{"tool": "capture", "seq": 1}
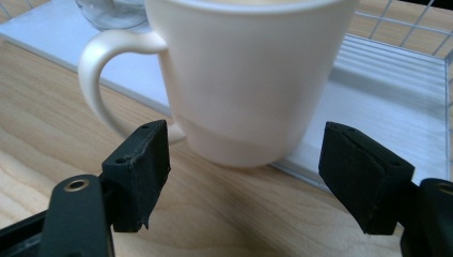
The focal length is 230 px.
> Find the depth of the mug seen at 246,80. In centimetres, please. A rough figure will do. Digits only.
9
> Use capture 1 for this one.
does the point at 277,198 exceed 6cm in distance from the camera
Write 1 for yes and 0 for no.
1
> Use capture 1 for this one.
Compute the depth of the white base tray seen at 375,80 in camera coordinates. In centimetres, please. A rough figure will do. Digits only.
18
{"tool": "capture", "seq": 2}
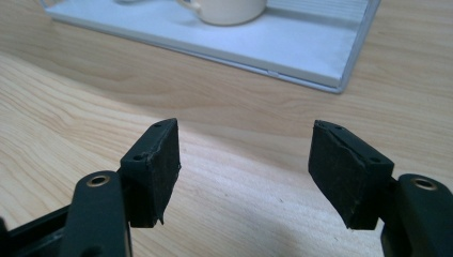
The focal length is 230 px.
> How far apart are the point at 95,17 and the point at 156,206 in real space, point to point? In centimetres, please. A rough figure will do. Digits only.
30
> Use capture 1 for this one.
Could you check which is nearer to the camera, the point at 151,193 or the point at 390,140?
point at 151,193
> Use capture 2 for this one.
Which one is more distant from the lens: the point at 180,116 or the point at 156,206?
point at 180,116
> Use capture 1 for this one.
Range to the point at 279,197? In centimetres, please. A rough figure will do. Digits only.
14
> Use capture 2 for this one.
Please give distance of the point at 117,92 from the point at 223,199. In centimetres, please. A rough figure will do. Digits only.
15
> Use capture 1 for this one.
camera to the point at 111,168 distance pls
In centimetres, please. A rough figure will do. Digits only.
7
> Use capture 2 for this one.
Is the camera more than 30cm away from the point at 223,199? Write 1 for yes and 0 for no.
0
